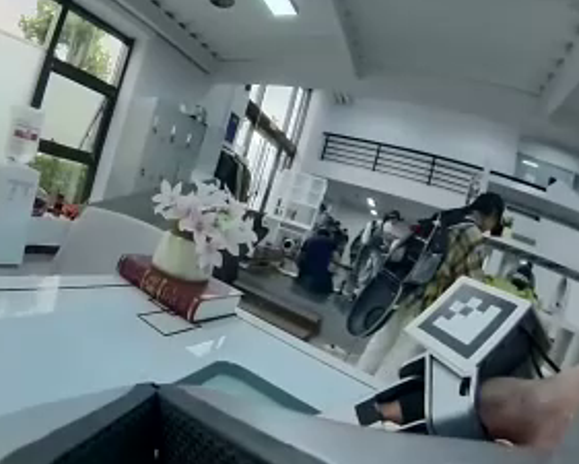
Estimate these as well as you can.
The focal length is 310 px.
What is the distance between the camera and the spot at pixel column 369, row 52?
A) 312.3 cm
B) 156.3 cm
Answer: A
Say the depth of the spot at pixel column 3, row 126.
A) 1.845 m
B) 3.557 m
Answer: A
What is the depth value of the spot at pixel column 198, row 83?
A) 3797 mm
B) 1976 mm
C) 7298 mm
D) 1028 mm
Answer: A
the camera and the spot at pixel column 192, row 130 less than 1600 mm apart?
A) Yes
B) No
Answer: B
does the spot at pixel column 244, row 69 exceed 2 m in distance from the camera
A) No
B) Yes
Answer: B
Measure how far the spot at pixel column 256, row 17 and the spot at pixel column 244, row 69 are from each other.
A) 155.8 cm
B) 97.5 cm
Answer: B
